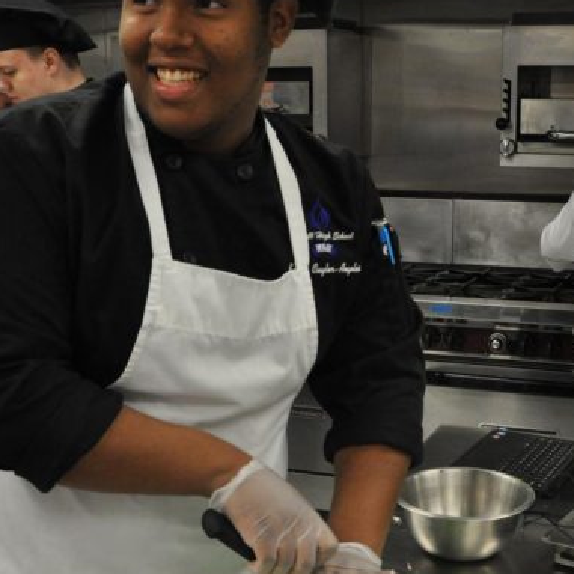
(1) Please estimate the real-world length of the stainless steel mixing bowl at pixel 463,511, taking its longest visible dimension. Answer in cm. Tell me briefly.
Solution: 20 centimetres.
